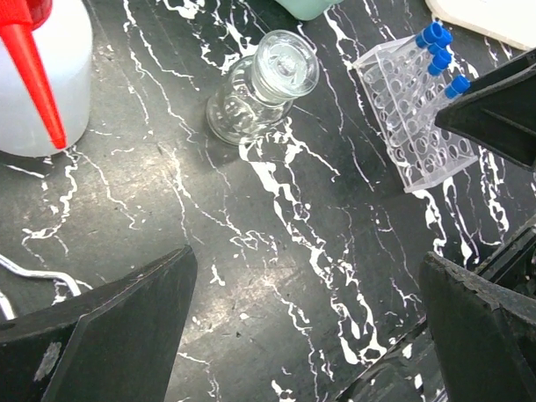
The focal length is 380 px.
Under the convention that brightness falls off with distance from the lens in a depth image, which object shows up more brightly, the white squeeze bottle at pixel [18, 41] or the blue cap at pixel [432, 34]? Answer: The white squeeze bottle.
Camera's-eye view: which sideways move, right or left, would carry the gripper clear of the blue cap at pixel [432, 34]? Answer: Left.
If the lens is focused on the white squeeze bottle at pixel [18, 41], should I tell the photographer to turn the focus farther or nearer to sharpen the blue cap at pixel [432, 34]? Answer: Farther.
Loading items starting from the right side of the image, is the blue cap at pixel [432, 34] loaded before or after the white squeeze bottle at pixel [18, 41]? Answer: Before.
